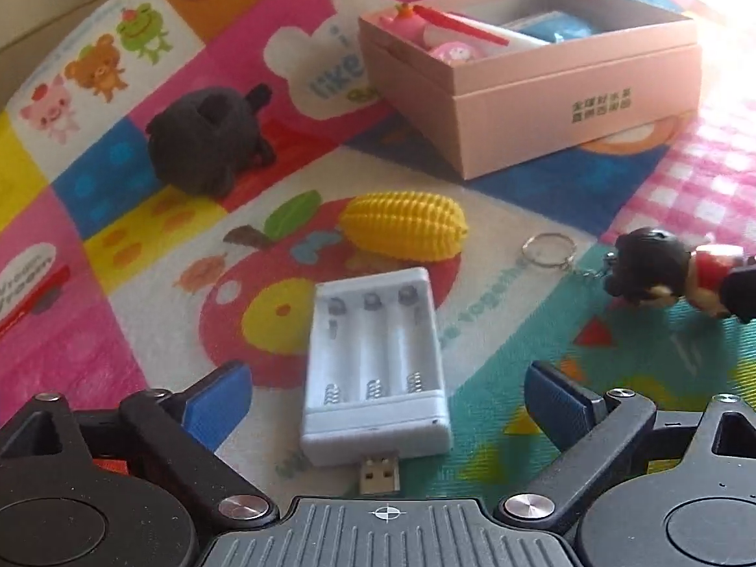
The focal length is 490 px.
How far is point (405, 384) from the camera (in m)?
0.162
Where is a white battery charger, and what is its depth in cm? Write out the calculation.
Location: (374, 373)
Edge pixels: (304, 394), (443, 373)
Span in pixels = sqrt((443 - 304)**2 + (394 - 373)**2) = 141 px
Physical span ~ 4.9 cm
Distance = focal length * physical span / span in pixels = 490 * 4.9 / 141 = 17.0 cm
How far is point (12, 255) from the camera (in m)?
0.340
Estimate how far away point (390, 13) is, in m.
0.382
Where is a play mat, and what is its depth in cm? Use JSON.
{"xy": [708, 183], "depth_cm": 22.6}
